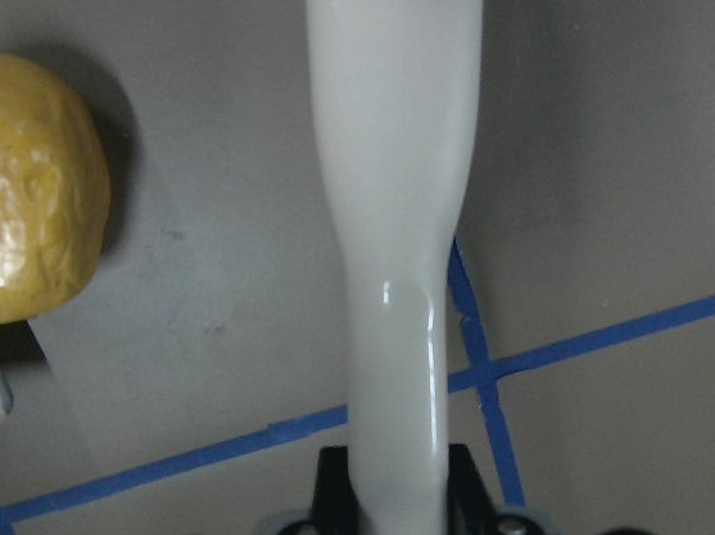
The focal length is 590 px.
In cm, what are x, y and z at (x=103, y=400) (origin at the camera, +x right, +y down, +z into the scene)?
(-11.4, 6.0, 26.5)

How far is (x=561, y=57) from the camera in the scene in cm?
23.6

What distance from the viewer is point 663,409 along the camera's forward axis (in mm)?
287

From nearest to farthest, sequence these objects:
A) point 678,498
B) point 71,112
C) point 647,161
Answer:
point 71,112
point 647,161
point 678,498

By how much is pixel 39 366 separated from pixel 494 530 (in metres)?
0.220

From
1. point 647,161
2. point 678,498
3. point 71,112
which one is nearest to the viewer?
point 71,112

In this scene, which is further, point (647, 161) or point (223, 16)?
point (647, 161)

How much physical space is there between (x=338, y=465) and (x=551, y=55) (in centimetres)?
18.0

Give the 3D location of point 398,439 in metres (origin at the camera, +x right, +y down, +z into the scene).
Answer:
(0.009, 0.038, 0.132)

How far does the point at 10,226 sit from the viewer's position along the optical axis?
0.195 metres

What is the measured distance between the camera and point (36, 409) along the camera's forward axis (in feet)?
0.868

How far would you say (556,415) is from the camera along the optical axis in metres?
0.283

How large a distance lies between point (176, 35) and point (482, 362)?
188 mm

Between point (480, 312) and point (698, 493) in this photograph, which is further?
point (698, 493)

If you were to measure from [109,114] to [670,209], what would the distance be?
0.237m

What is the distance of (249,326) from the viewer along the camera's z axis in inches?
10.21

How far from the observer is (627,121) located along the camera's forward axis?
24.5 cm

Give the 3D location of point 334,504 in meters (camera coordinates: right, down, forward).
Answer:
(-0.005, 0.051, 0.127)

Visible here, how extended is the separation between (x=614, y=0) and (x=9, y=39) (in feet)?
0.761

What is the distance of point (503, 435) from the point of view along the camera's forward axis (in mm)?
284

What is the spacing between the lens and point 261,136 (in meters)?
0.236

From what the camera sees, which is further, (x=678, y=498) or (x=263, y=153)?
(x=678, y=498)

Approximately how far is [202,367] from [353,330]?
0.149m
